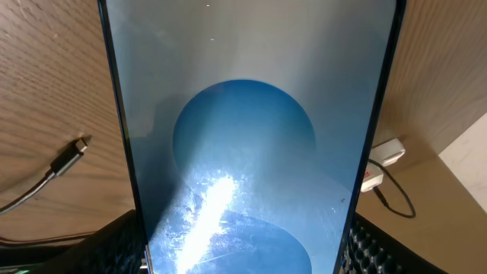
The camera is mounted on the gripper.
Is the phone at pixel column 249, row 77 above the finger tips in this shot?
yes
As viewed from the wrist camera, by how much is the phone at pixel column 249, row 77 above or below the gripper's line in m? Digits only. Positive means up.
+0.06
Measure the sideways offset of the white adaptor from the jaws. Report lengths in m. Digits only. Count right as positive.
+0.25
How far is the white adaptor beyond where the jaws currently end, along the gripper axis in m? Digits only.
0.31
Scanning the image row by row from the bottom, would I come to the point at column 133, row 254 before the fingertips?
yes
